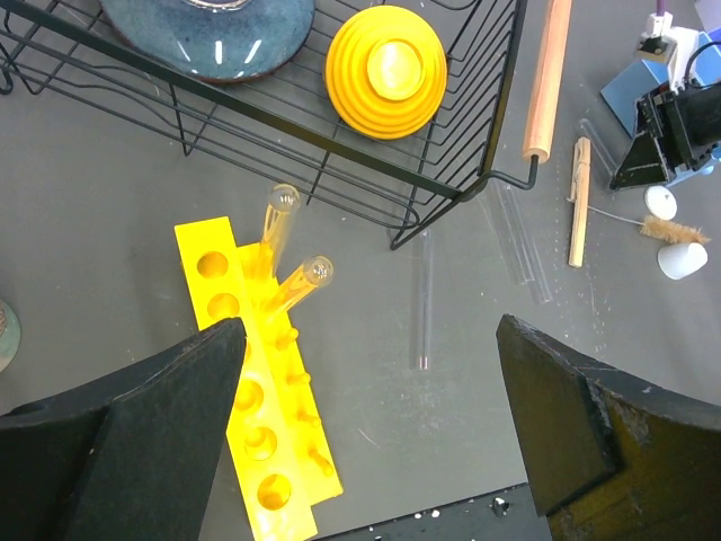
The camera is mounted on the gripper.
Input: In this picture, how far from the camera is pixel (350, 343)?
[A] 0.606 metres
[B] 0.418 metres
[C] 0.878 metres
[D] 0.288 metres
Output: [B]
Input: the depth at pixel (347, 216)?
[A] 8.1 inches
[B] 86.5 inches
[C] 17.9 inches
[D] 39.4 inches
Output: [C]
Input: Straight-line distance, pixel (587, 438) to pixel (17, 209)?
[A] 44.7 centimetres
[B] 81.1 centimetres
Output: [A]
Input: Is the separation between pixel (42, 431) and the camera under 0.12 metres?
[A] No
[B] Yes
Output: [B]
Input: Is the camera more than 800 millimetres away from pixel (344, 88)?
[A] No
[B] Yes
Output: [A]
